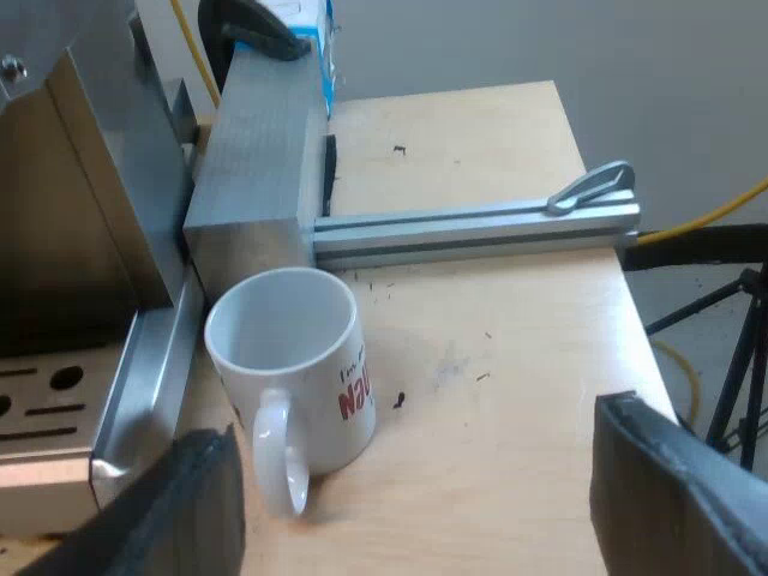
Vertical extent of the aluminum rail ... 1.3 in
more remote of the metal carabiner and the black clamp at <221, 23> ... the black clamp
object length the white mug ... 4.7 in
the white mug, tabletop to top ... 3.6 in
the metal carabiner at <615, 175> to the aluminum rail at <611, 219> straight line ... 1.4 in
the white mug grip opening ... 2.8 in
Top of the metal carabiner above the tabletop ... 1.9 in
